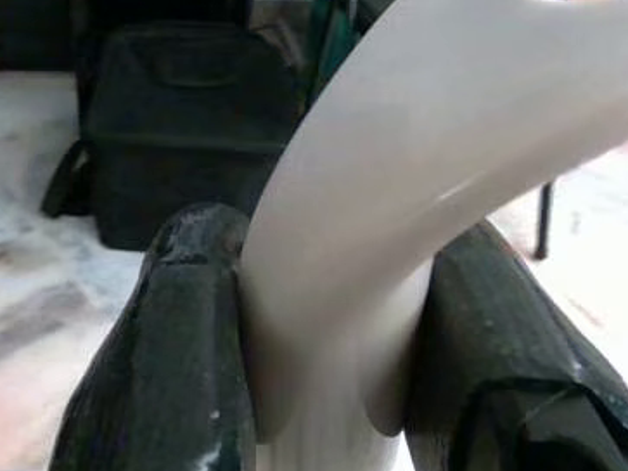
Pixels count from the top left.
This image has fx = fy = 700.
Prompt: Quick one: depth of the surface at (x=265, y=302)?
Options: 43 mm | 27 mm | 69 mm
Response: 69 mm

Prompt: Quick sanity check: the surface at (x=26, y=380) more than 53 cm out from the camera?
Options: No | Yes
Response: Yes

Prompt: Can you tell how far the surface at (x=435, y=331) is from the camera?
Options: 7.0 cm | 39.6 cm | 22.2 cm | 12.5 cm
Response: 7.0 cm

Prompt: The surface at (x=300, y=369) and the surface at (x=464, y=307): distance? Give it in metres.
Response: 0.017 m

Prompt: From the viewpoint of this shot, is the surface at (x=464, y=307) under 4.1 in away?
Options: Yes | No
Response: Yes

